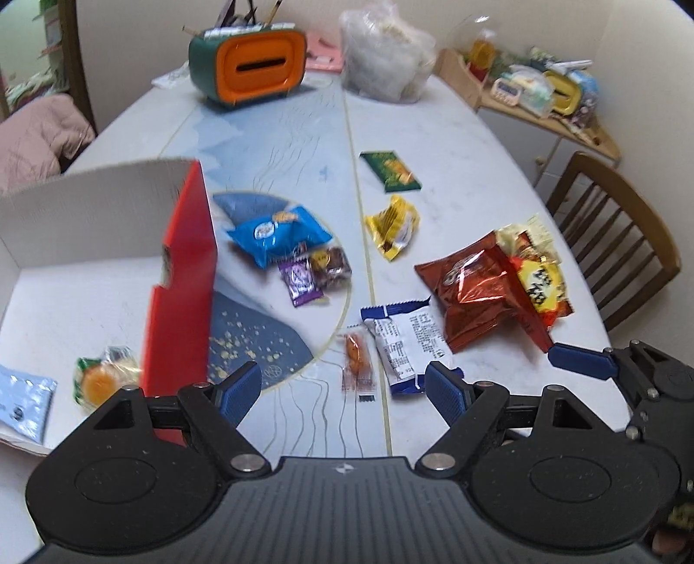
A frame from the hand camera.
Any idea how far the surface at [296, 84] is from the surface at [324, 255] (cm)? about 44.1 cm
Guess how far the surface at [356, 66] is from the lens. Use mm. about 544 mm
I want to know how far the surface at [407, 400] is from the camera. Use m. about 0.239 m
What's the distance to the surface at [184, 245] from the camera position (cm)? about 19.0 cm
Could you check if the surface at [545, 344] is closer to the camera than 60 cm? yep
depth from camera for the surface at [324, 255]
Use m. about 0.283 m
